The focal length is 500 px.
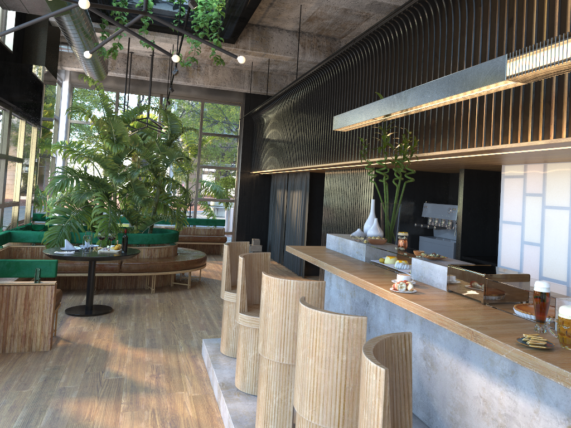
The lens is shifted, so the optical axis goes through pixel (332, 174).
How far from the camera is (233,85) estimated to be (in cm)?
1166

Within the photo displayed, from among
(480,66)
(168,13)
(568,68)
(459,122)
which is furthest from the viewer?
(168,13)

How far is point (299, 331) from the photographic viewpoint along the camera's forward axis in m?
2.27

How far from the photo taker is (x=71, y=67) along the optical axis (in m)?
10.5

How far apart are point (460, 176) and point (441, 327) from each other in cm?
325

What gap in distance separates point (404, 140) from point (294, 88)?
4.56 m

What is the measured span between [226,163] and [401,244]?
9018 mm

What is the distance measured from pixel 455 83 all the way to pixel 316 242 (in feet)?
22.6

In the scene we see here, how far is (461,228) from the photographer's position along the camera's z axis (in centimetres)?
605

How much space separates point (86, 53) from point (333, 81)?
12.4 feet

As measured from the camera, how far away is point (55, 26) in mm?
7880

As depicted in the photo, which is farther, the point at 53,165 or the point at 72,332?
the point at 53,165

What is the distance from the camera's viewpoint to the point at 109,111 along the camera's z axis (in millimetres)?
8358

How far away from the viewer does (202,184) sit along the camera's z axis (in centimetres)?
1223

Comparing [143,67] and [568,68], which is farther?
[143,67]

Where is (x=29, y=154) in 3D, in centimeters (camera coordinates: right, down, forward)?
(-444, -29, 724)

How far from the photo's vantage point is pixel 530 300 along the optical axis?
8.09 ft

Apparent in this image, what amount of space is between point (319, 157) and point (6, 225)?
4.62 m

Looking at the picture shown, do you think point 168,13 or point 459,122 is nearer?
point 459,122

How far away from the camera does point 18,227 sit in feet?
23.5

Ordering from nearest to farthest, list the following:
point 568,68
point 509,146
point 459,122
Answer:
point 568,68 → point 509,146 → point 459,122

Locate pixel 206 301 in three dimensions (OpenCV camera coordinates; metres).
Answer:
(-1.79, 1.81, 7.02)

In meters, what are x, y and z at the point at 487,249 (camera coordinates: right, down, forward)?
(1.93, 0.94, 6.18)
